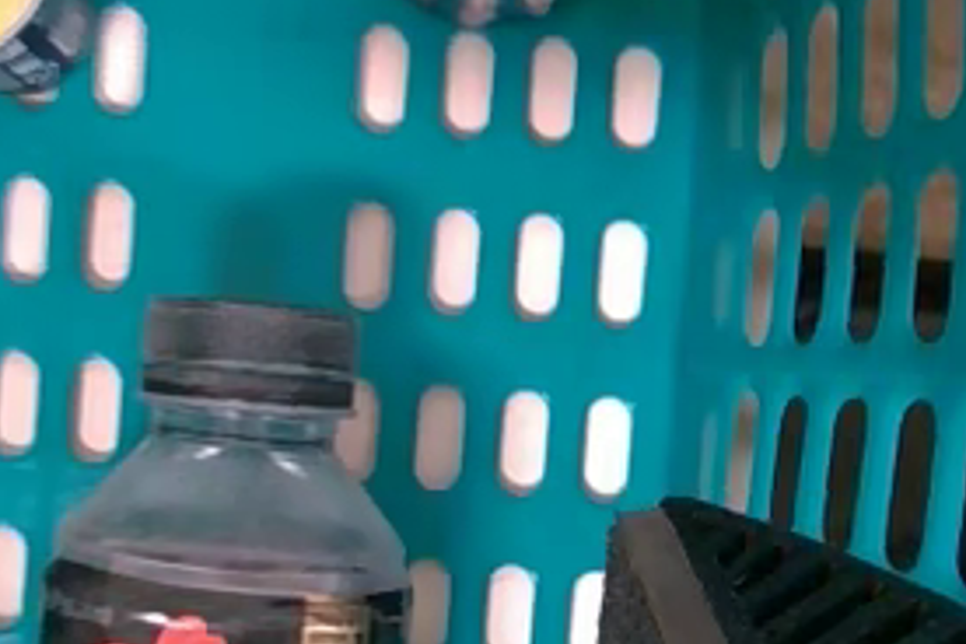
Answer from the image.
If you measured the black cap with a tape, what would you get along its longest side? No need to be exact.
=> 0.04m.
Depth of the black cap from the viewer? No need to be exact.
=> Around 0.24m.
